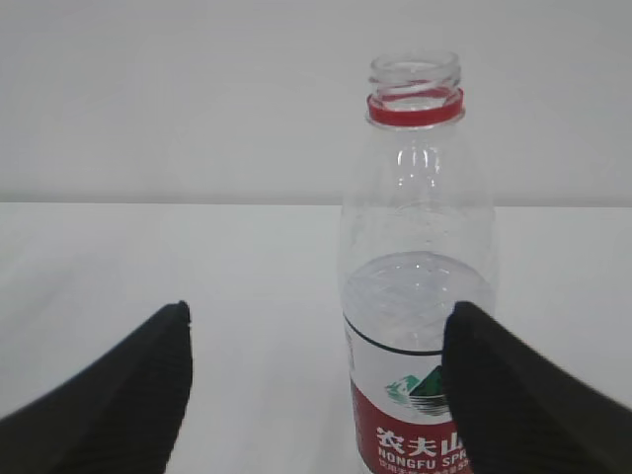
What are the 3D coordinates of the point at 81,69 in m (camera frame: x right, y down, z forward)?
(-0.247, -0.156, 0.509)

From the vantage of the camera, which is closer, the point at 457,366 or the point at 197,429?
the point at 457,366

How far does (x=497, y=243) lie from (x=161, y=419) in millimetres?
390

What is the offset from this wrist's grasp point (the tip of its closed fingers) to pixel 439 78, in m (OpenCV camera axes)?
(0.040, -0.070, 0.034)

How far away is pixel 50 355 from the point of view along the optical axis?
0.376 m

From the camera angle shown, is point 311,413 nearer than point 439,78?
No

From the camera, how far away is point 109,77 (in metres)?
0.508

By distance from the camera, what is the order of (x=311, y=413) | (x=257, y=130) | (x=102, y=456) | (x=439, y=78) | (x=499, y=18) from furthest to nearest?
(x=257, y=130), (x=499, y=18), (x=311, y=413), (x=439, y=78), (x=102, y=456)

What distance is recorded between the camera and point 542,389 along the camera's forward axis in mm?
79

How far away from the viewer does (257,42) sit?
459 mm

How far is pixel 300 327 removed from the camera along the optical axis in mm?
371

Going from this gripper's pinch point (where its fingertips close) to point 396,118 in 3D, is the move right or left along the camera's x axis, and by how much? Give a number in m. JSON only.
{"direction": "right", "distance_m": 0.026}

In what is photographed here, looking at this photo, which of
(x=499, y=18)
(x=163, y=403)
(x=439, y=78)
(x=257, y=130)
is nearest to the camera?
(x=163, y=403)

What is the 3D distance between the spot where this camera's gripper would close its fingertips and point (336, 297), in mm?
278

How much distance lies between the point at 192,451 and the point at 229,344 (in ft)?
0.283

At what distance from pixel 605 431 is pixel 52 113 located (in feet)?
1.977

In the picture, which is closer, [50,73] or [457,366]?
[457,366]

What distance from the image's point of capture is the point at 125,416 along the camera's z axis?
0.083m

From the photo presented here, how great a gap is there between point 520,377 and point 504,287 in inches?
12.68

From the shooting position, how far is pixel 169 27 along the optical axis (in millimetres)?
466

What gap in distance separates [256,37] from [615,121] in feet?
1.099

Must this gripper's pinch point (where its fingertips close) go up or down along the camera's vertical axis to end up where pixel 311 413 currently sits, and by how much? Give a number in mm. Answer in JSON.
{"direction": "down", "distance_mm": 96}

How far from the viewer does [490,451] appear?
0.307 ft

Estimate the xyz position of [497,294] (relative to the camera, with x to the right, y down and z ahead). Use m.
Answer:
(0.138, 0.059, 0.377)

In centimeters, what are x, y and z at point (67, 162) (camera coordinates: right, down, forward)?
(-29.8, -6.7, 58.0)

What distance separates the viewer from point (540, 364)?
3.46 inches

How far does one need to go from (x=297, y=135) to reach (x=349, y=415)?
29.4 centimetres
